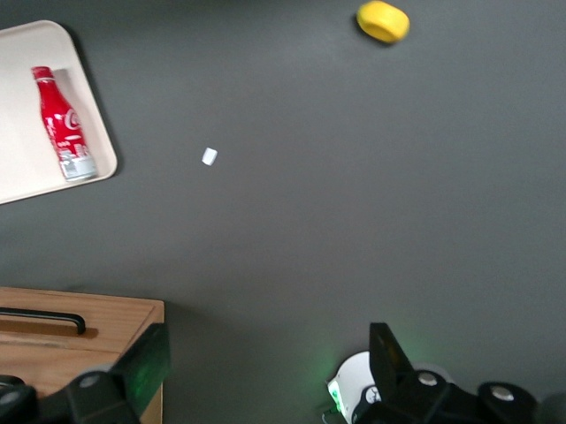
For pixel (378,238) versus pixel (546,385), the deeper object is pixel (546,385).
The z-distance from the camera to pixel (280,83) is 60.0 centimeters.
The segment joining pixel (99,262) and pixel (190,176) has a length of 25.6 centimeters.
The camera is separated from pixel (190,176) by 63.4 centimeters.
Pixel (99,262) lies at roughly 66.7 centimeters from the camera.
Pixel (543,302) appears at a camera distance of 72.9 centimeters.
